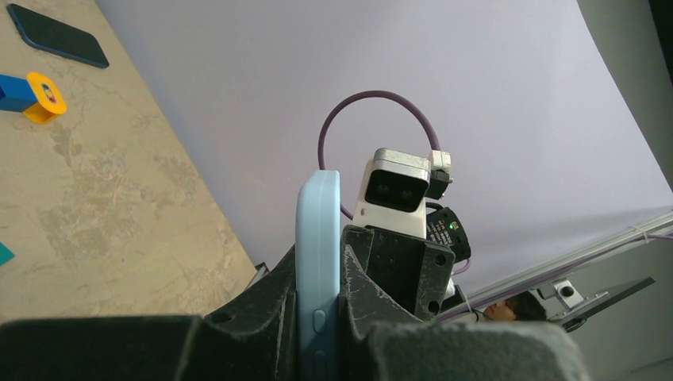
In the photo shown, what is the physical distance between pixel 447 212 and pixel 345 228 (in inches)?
5.48

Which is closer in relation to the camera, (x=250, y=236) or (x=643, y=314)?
(x=250, y=236)

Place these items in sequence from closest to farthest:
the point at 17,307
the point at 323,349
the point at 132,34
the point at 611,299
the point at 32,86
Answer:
the point at 323,349 < the point at 17,307 < the point at 32,86 < the point at 611,299 < the point at 132,34

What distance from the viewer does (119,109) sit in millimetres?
634

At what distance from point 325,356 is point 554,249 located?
2.824 feet

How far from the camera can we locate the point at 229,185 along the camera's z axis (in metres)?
0.819

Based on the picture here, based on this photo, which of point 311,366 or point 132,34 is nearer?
point 311,366

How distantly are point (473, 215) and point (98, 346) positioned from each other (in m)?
0.831

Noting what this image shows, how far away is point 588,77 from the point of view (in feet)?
2.356

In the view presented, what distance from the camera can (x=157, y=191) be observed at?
632 millimetres

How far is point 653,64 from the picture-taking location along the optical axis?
1.931 meters

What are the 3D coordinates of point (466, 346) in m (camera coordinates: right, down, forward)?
(0.012, 0.014, 0.032)

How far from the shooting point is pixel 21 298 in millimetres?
360

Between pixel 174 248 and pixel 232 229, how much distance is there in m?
0.210

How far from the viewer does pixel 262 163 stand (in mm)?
801

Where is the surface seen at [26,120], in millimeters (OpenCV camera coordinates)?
(-426, -99, 456)

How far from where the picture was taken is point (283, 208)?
822 mm

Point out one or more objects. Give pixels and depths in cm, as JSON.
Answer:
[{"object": "phone", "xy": [317, 238], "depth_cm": 9.6}]
